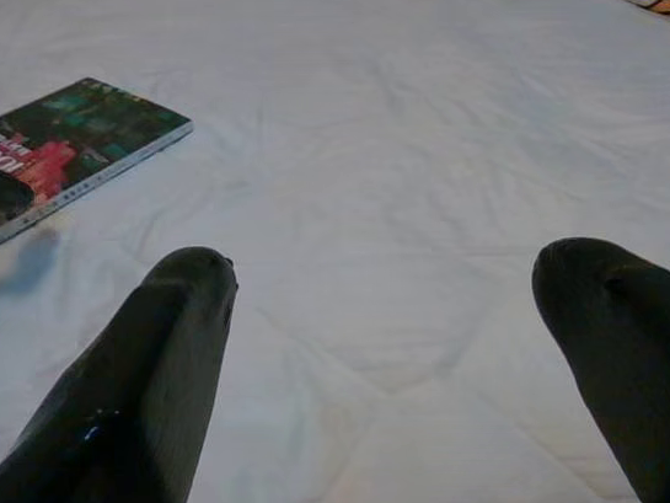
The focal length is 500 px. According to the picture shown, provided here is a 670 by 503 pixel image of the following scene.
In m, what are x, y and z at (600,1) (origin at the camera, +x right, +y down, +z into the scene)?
(0.399, -0.375, 0.727)

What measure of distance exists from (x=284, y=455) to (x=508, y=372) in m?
0.13

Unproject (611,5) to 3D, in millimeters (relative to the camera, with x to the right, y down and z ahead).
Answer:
(408, -363, 714)

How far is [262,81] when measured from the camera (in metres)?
0.52

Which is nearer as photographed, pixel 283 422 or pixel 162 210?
pixel 283 422

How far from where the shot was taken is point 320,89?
51.2 centimetres

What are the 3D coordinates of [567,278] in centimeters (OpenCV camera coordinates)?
(4.2, 0.5, 8.8)

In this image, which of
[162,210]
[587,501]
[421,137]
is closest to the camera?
[587,501]

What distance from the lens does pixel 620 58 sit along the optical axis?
0.58 meters

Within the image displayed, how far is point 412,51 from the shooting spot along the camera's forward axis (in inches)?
23.13

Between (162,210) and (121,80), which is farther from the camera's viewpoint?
(121,80)

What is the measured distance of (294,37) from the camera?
61.7 centimetres

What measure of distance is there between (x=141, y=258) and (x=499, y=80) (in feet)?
1.35

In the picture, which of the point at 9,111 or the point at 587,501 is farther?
the point at 9,111

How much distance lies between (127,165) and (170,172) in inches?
1.42

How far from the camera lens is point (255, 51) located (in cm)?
58.3

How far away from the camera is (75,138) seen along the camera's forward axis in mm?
425

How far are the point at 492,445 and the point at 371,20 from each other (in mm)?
580

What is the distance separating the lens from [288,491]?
239 mm

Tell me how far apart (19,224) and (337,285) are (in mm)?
223

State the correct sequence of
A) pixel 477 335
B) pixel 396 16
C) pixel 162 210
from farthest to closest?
pixel 396 16 → pixel 162 210 → pixel 477 335

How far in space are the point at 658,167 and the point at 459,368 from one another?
280 millimetres

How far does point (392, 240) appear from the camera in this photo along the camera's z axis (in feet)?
1.13
